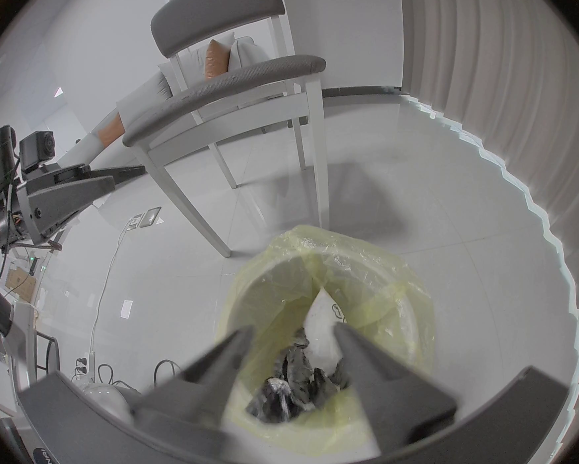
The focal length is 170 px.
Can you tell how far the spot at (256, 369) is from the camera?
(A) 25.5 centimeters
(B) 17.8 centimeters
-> B
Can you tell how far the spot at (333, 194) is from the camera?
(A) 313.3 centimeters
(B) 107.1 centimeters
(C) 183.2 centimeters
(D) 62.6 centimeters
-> D
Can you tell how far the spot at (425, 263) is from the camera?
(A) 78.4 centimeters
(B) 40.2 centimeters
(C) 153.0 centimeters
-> B
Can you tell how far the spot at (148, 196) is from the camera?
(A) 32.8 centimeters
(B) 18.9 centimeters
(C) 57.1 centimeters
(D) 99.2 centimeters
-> D
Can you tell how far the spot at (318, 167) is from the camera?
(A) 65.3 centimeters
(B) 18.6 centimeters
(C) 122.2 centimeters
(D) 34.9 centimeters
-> D
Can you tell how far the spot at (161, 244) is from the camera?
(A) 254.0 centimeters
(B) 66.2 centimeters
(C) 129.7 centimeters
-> B
